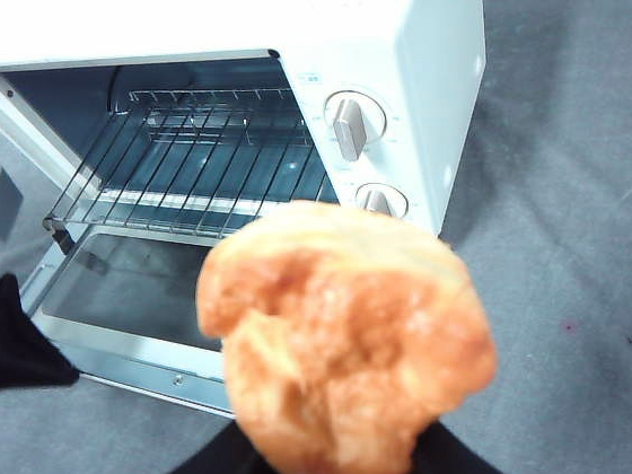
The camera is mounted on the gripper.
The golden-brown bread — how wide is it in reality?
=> 44 mm
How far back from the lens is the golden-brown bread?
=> 74 mm
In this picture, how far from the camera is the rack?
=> 512 mm
